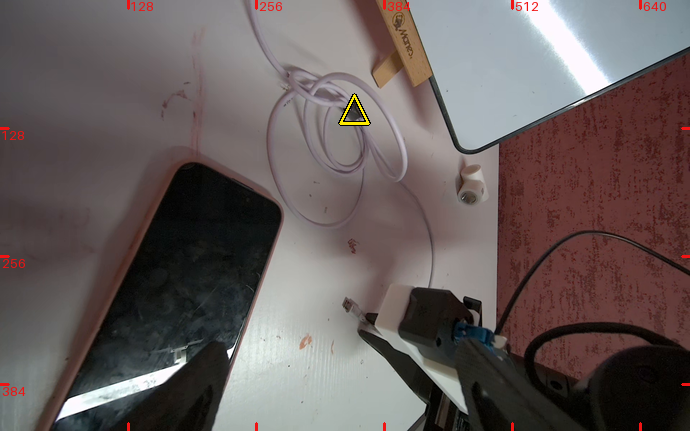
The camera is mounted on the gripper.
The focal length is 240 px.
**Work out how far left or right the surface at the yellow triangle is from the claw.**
right: 1.1cm

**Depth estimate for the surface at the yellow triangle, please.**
22.4cm

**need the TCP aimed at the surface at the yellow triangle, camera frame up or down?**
up

